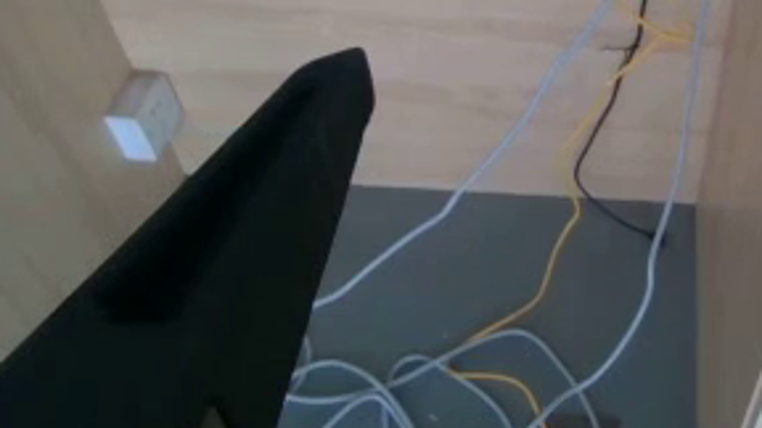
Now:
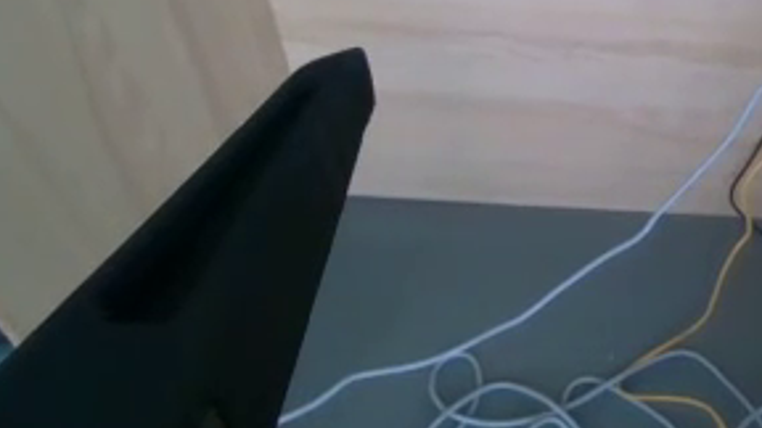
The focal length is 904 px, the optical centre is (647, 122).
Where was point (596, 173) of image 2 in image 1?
[443, 153]
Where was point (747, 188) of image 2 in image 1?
[588, 169]
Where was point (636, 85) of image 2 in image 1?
[466, 64]
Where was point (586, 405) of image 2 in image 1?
[410, 383]
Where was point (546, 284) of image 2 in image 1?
[388, 262]
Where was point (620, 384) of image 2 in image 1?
[447, 362]
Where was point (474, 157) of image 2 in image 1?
hidden
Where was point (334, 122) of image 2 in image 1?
on the gripper
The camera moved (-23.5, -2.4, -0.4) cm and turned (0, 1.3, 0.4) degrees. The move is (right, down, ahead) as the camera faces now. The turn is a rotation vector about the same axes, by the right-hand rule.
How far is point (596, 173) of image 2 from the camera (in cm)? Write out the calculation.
Match in image 1: (443, 153)
Lens distortion: small
With the camera's turn undone = (443, 153) rotated by (0, -1.3, -0.4) degrees = (422, 155)
Disparity in x = 422 - 596 = -174 px
Pixels from centre = 422 - 647 = -225 px
Depth = (focal length · move right - pixels from centre · move ahead) / disparity = (904 · (-23.5) - (-225) · (-0.4)) / (-174) = (-21244 - 90) / (-174) = -21334 / (-174) = 122.6 cm
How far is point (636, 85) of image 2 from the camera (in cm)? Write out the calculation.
Match in image 1: (466, 64)
Lens distortion: small
With the camera's turn undone = (466, 64) rotated by (0, -1.3, -0.4) degrees = (444, 65)
Disparity in x = 444 - 636 = -192 px
Pixels from centre = 444 - 647 = -203 px
Depth = (focal length · move right - pixels from centre · move ahead) / disparity = (904 · (-23.5) - (-203) · (-0.4)) / (-192) = (-21244 - 81.2) / (-192) = -21325.2 / (-192) = 111.1 cm
